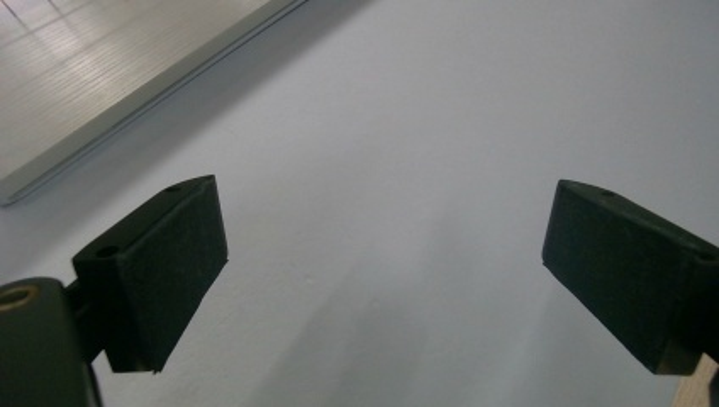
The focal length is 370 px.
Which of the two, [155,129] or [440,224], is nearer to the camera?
[440,224]

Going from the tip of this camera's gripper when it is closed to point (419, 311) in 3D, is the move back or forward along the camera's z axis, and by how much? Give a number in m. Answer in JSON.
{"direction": "forward", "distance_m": 0.026}

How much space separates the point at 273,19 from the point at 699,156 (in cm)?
25.3

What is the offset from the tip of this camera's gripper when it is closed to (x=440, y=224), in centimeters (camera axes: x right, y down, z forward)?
(2.5, 0.7, 4.6)

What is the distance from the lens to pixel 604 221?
0.258 feet

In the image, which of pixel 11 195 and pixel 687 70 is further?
pixel 687 70

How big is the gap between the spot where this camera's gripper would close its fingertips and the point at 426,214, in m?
0.053

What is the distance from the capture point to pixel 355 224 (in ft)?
0.527

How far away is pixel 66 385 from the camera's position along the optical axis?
45 millimetres

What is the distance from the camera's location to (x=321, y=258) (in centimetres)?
15.3

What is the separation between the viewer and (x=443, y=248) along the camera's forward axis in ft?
0.498

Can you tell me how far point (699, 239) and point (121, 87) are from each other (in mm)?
250

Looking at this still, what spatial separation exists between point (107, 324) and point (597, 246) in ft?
0.325

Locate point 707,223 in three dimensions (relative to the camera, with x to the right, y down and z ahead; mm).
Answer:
(143, 8, 150)

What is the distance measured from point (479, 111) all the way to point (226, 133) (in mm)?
135

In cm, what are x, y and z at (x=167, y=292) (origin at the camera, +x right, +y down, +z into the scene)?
(-3.8, 1.8, 7.3)

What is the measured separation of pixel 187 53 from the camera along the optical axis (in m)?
0.216

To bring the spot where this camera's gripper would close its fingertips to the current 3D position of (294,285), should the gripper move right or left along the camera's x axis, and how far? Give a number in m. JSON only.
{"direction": "left", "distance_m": 0.036}

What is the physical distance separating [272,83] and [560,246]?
18.2 centimetres

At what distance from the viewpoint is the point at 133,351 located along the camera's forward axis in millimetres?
67

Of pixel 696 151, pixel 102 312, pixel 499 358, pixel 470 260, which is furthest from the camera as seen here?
pixel 696 151

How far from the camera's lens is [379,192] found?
169mm

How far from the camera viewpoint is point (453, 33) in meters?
0.233

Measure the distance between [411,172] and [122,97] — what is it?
0.161m

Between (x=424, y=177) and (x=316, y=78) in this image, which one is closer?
(x=424, y=177)

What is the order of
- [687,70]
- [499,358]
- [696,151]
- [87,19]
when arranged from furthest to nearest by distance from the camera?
[87,19]
[687,70]
[696,151]
[499,358]

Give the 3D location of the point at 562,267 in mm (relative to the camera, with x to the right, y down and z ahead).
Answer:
(51, 16, 92)
